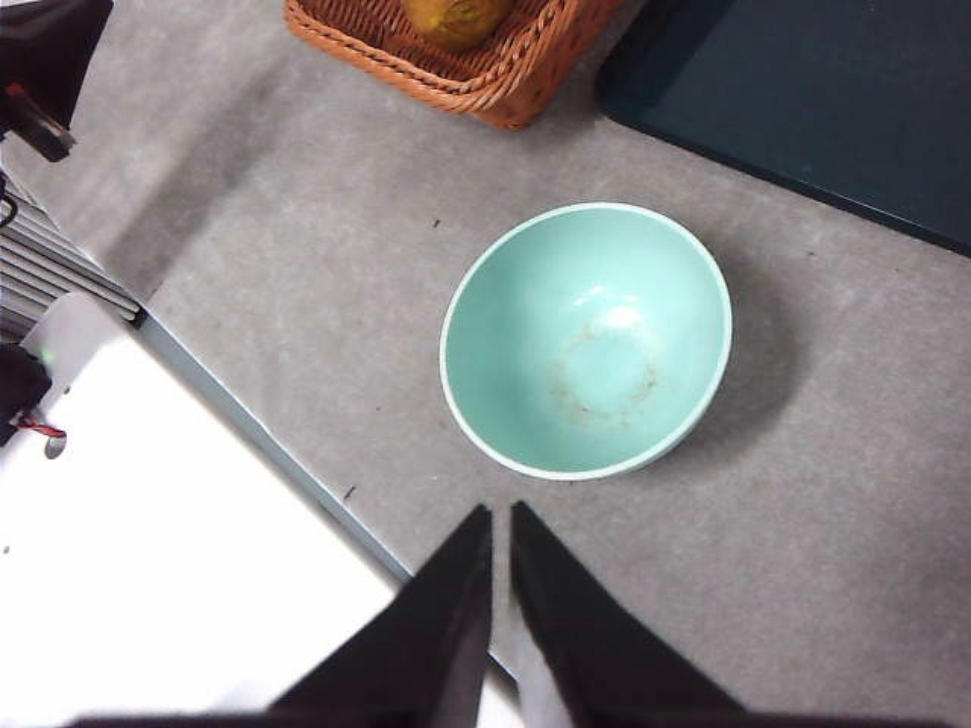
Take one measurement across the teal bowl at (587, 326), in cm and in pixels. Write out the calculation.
True span: about 11.7 cm
Edge pixels: (440, 342), (730, 342)
Span in the image = 730 - 440 = 290 px
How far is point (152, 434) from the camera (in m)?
0.420
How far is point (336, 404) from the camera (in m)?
0.376
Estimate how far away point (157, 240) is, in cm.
48.3
